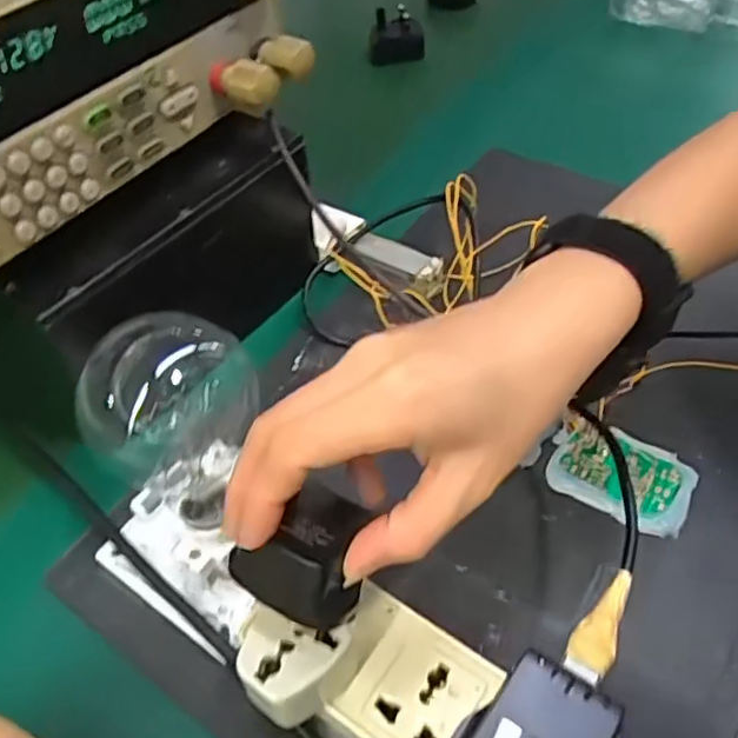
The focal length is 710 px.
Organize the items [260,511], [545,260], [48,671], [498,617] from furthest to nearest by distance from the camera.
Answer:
1. [48,671]
2. [498,617]
3. [545,260]
4. [260,511]

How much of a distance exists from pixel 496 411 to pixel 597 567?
0.495 ft

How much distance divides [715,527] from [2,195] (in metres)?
0.35

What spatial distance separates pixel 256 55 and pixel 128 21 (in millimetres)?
75

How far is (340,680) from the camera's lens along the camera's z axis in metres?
0.28

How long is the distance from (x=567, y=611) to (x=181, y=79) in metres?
0.31

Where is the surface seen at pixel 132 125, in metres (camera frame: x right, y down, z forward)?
(-0.110, -0.113, 0.332)

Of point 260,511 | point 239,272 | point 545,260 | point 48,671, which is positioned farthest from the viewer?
point 239,272

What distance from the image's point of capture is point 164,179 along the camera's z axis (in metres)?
0.37

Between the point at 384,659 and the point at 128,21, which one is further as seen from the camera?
the point at 128,21

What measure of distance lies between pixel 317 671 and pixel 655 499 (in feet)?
0.63

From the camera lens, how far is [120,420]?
263mm

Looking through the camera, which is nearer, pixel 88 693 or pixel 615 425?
pixel 615 425

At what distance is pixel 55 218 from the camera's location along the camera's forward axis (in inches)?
12.39

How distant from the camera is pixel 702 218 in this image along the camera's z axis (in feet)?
0.98

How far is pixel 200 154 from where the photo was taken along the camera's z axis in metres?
0.38

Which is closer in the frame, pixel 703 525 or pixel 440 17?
pixel 703 525

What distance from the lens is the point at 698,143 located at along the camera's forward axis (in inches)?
12.09

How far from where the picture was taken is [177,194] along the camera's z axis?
1.218 feet

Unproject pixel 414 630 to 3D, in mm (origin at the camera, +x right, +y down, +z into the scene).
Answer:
(19, 107, 288)

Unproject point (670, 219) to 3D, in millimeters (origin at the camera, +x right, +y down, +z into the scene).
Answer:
(128, -63, 302)

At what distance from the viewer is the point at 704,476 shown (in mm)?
360

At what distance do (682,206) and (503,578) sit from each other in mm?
183
